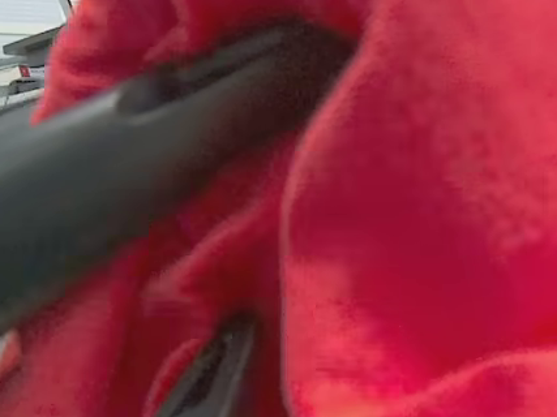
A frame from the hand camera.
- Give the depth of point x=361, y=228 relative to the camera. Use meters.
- 0.069 m
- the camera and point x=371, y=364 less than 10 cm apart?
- Yes
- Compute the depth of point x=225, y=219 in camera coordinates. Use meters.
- 0.098 m
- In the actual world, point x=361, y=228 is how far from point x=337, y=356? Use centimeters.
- 1.4 cm
